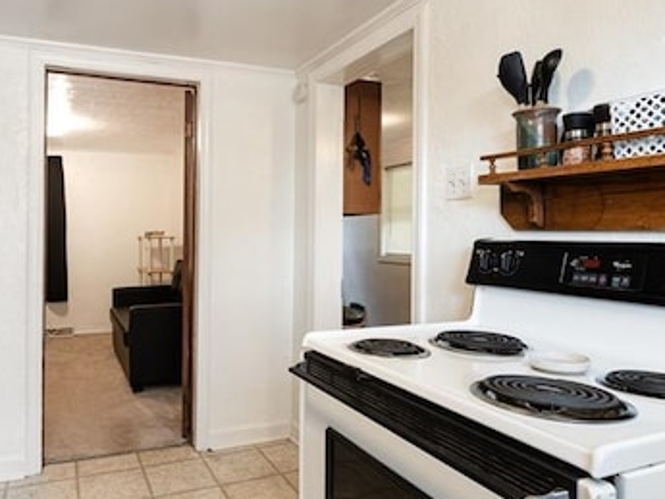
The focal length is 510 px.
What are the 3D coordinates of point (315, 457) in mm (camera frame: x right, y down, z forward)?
(-56, 527, 1319)

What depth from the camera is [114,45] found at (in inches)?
97.5

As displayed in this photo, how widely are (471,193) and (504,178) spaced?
1.04 ft

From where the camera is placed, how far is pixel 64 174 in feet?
18.4

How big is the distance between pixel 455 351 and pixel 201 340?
1.87 meters

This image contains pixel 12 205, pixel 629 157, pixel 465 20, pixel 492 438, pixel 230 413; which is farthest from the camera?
pixel 230 413

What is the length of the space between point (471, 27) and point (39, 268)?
2.22m

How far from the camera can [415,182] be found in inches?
80.3

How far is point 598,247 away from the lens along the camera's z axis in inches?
54.5

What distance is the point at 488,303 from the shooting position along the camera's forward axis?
1650mm

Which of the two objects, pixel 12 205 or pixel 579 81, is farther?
pixel 12 205

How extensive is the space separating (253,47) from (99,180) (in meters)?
4.06

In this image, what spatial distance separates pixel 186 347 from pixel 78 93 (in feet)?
6.74

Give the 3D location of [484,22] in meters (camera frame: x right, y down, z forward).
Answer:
(0.49, -0.76, 1.79)

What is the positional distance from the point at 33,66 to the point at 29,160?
48cm

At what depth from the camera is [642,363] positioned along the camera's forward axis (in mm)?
1260

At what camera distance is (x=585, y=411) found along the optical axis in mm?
839

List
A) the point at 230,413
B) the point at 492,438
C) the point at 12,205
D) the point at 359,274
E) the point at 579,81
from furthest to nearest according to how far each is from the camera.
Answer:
the point at 359,274 > the point at 230,413 > the point at 12,205 > the point at 579,81 > the point at 492,438

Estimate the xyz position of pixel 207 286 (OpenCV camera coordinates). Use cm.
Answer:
(-73, 21, 283)

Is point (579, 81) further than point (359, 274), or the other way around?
point (359, 274)

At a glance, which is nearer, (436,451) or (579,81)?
(436,451)

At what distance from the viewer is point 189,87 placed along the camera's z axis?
2.81 m

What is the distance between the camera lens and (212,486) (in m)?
2.46
